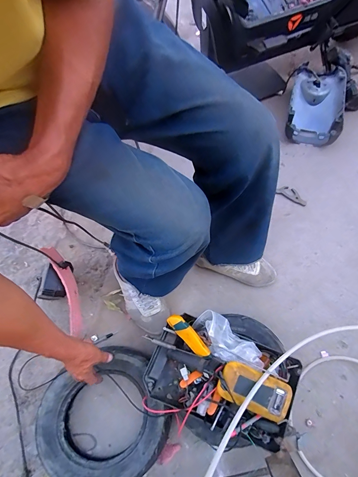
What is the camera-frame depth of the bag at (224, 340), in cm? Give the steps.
Edges: (199, 315), (262, 370)
Real size across the view ≈ 20.3 cm
Size in pixels = √((262 − 199)² + (370 − 315)²) = 84 px
Focal length ≈ 270 px
Distance = focal length × real size ÷ size in pixels = 270 × 20.3 ÷ 84 = 65.2 cm
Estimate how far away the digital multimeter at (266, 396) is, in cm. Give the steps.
Edges: (219, 376), (290, 406)
Real size across the view ≈ 17.5 cm
Size in pixels = √((290 − 219)² + (406 − 376)²) = 77 px
Distance = focal length × real size ÷ size in pixels = 270 × 17.5 ÷ 77 = 61.4 cm
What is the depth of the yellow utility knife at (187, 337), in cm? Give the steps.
Edges: (169, 316), (208, 356)
Real size across the view ≈ 13.8 cm
Size in pixels = √((208 − 169)² + (356 − 316)²) = 56 px
Distance = focal length × real size ÷ size in pixels = 270 × 13.8 ÷ 56 = 66.5 cm
